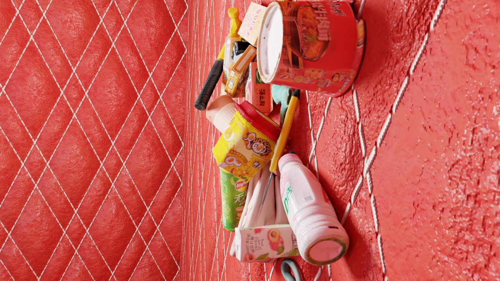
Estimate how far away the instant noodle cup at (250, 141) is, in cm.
69.8
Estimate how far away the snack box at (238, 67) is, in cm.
85.1
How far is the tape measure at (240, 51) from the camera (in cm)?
88.3
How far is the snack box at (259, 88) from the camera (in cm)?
79.1
